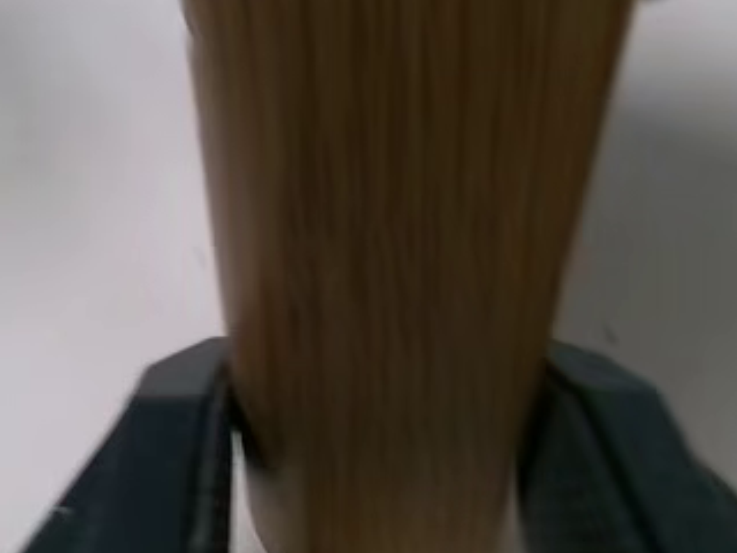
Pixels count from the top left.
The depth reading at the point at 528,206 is 7.0 centimetres.
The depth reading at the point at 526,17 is 6.2 centimetres.
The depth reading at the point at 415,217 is 6.9 centimetres.
